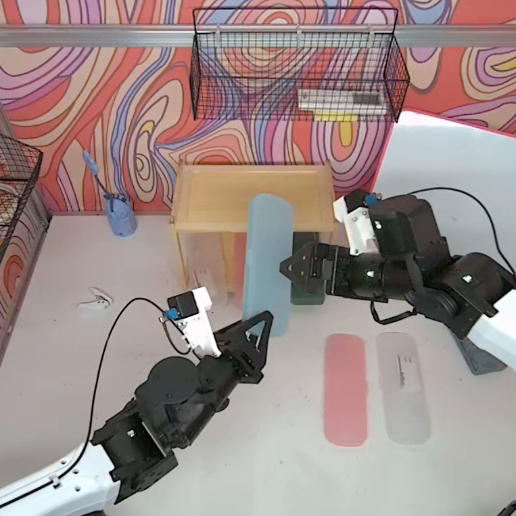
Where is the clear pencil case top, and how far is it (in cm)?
(404, 399), 92.4 cm
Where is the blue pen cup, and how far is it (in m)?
(122, 211), 1.130 m
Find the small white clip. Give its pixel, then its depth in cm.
(97, 306), 104.1 cm
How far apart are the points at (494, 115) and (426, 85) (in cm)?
17.6
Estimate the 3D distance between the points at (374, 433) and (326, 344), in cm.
19.3
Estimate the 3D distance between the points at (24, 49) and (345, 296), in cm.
77.6
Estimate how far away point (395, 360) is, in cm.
95.6
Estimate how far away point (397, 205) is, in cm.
56.1
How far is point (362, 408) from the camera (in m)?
0.907
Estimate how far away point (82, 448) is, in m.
0.537
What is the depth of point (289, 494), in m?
0.826
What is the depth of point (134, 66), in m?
0.979
